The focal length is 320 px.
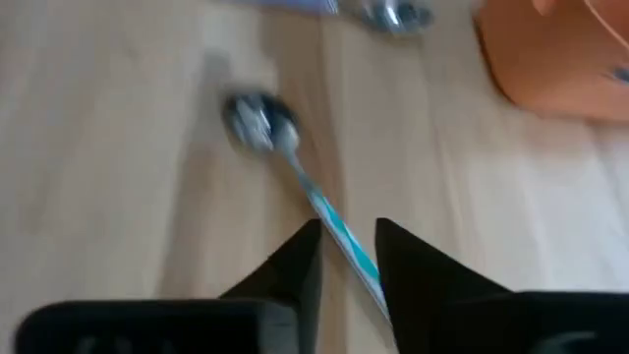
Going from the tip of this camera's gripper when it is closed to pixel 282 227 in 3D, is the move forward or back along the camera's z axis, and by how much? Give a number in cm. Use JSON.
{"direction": "forward", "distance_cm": 5.2}

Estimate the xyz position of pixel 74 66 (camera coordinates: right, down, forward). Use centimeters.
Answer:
(-12.7, -5.7, 16.2)

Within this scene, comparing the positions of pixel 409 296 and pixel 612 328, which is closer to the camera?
pixel 612 328

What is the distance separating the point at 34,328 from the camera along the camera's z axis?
3.5 cm

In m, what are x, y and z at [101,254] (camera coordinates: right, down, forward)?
(-0.094, 0.033, 0.135)

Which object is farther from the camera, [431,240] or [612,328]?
[431,240]

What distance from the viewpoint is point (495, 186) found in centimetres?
21.0

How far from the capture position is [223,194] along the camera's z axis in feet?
0.52

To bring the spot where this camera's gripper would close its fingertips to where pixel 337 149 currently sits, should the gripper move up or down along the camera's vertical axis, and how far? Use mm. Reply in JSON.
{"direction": "up", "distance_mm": 35}

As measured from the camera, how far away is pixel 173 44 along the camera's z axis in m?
0.18

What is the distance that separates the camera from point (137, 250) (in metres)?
0.14

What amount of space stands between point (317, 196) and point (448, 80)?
5.60 inches

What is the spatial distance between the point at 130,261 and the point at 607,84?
11.73 inches

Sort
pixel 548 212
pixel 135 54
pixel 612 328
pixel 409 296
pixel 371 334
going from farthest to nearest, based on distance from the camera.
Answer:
pixel 548 212, pixel 135 54, pixel 371 334, pixel 409 296, pixel 612 328

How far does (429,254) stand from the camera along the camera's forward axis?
3.01 inches

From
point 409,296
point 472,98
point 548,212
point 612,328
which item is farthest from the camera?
point 472,98

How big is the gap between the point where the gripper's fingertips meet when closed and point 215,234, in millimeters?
74

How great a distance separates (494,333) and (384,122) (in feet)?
0.56

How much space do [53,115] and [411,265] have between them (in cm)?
17.5

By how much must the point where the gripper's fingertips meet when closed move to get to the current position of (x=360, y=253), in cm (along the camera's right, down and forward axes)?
(1.0, 2.1, 5.8)

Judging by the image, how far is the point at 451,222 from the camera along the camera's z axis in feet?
0.62

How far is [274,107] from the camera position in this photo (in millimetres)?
183

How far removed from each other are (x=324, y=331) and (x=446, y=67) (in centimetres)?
20.4

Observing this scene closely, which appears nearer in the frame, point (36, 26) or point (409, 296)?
point (409, 296)

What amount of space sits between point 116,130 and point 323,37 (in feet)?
0.46

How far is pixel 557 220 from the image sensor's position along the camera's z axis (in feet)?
0.70

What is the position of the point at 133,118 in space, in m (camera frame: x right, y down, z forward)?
(-0.095, -0.030, 0.160)
